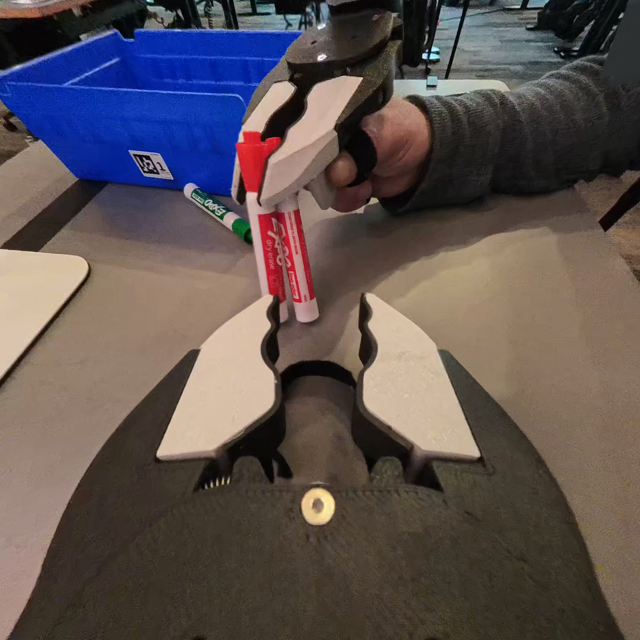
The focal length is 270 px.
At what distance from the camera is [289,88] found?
0.17 meters

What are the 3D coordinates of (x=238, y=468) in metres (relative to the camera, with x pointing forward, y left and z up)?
(0.057, 0.017, -0.032)

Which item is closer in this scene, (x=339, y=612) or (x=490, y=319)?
(x=339, y=612)

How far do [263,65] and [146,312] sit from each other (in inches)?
14.47

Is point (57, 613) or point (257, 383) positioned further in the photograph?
point (257, 383)

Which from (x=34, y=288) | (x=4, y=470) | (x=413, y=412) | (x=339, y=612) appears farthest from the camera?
(x=34, y=288)

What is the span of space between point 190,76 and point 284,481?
534 millimetres

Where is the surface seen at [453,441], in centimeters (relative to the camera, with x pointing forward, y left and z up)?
(6.2, -3.1, -2.8)

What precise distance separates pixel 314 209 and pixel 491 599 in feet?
1.02

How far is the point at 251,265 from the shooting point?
258 mm

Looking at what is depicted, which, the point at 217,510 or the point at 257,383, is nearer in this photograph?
the point at 217,510

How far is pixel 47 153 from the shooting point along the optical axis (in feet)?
1.30

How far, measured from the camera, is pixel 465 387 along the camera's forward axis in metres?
0.07

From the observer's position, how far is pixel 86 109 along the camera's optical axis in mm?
262

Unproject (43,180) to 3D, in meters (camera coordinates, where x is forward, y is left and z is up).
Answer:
(0.356, 0.366, 0.185)

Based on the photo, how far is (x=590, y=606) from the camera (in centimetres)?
4.1

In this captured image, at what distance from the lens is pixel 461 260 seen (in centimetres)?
25.3

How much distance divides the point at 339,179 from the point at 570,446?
8.61 inches

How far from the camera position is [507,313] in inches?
8.60

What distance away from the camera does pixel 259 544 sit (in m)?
0.04

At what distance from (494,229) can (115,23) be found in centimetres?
320.0

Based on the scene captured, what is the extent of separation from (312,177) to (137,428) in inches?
5.72

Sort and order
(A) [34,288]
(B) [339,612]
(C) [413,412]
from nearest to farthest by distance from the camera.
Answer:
(B) [339,612] < (C) [413,412] < (A) [34,288]
